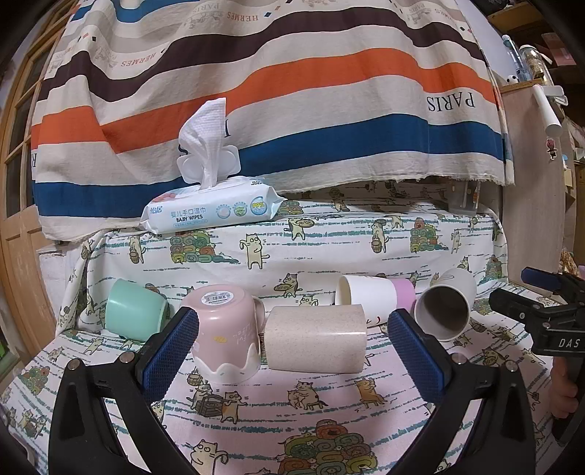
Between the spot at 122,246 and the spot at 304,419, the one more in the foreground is the spot at 304,419.
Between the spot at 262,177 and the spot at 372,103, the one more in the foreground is the spot at 372,103.
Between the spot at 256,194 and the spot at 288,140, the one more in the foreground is the spot at 256,194.
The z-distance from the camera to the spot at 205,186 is 323 millimetres.
